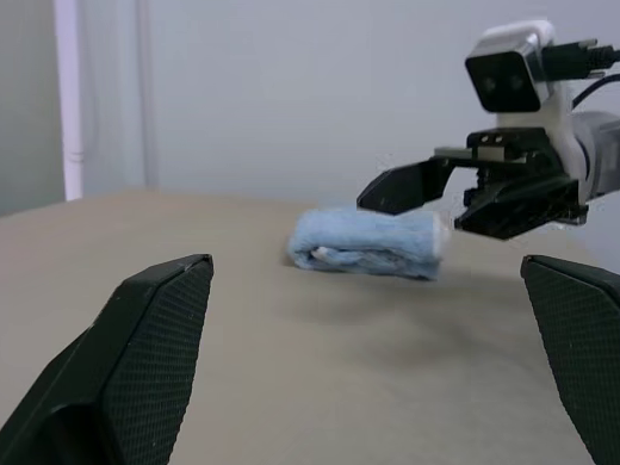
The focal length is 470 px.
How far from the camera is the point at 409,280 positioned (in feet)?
1.421

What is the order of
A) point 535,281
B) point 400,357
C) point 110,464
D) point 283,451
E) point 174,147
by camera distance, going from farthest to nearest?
1. point 174,147
2. point 400,357
3. point 283,451
4. point 535,281
5. point 110,464

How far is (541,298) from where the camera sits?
97 millimetres

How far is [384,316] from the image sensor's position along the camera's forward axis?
1.182ft

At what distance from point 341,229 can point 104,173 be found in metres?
0.632

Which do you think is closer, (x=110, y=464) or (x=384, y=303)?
(x=110, y=464)

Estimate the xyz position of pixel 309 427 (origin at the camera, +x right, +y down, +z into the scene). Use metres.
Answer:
(0.000, 0.098, 0.235)

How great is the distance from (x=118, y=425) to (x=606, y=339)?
74 millimetres

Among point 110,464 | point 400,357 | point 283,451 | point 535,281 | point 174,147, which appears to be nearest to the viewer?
point 110,464

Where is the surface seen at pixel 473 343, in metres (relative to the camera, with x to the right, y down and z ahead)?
(0.114, 0.077, 0.323)

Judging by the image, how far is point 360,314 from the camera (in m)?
0.363

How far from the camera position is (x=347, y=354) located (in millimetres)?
304

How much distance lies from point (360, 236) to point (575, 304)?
1.163 ft

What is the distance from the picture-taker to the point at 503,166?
0.273m

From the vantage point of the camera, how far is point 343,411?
0.816 feet

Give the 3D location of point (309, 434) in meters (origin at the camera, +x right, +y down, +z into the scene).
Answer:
(0.000, 0.099, 0.230)

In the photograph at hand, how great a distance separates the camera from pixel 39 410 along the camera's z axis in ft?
0.189

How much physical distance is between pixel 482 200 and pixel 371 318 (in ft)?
0.435

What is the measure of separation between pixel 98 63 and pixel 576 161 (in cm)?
83.6

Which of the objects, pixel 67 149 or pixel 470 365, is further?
pixel 67 149

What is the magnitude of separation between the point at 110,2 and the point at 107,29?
0.044 m

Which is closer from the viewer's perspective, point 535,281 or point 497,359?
point 535,281

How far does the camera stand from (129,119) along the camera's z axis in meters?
0.872
